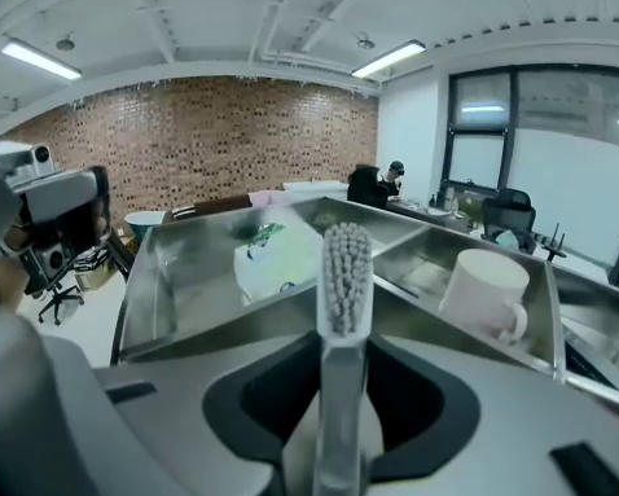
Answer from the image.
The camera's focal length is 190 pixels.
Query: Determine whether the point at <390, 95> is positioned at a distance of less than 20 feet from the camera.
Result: Yep.
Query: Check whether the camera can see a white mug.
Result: Yep.
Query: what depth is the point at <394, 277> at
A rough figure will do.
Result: That's 1 foot.
